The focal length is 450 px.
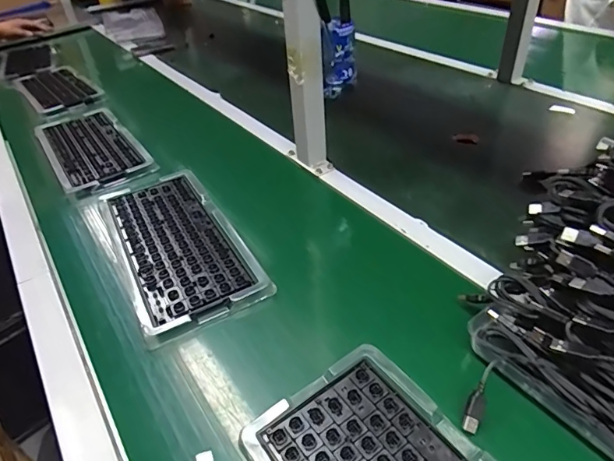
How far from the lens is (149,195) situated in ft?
2.38

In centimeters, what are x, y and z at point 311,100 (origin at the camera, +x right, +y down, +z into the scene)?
(0.7, -20.3, 69.6)

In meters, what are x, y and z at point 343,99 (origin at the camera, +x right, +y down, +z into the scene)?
(0.084, -0.303, 1.032)

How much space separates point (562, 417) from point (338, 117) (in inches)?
32.13

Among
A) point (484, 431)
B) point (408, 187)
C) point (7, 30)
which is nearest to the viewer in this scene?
point (484, 431)

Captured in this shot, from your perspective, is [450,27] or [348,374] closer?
[348,374]

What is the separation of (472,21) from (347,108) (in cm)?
109.5

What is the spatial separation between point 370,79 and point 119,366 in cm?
81.9

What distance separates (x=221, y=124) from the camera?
1.75 meters

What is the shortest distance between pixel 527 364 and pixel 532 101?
78.7cm

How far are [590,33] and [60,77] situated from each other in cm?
158.7

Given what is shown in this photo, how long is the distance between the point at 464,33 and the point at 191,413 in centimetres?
187.7

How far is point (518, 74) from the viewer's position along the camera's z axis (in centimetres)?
98.2

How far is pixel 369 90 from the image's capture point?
104.5 cm

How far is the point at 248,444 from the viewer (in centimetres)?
38.9

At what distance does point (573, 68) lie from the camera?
1.46 m

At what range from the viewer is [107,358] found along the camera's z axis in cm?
48.5

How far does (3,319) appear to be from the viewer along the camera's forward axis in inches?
41.40

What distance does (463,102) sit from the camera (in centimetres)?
104.3

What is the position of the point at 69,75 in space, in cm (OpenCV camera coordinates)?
(-67.6, -44.0, 127.2)

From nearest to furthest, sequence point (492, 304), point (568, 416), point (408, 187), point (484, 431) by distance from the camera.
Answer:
point (568, 416)
point (492, 304)
point (484, 431)
point (408, 187)

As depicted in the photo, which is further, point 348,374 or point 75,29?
point 75,29

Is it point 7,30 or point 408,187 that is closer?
point 408,187
